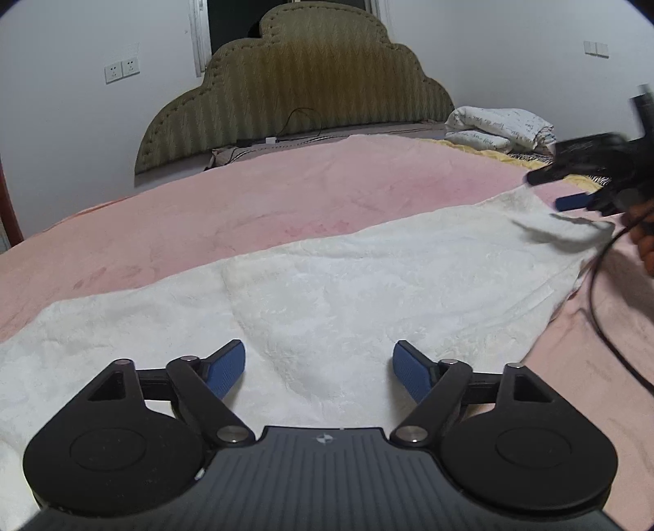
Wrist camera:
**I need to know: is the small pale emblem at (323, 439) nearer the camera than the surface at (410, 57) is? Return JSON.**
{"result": true}

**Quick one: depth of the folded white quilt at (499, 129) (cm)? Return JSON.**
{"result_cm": 79.1}

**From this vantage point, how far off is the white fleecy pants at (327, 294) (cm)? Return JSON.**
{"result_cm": 19.6}

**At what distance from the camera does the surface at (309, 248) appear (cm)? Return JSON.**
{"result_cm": 24.0}

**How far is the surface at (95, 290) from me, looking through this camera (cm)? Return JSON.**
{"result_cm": 24.9}

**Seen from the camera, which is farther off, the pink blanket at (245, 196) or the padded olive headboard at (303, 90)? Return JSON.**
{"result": "padded olive headboard"}

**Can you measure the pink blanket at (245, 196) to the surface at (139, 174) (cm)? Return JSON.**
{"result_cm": 107.8}

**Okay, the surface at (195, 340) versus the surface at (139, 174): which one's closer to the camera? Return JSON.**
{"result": "surface at (195, 340)"}

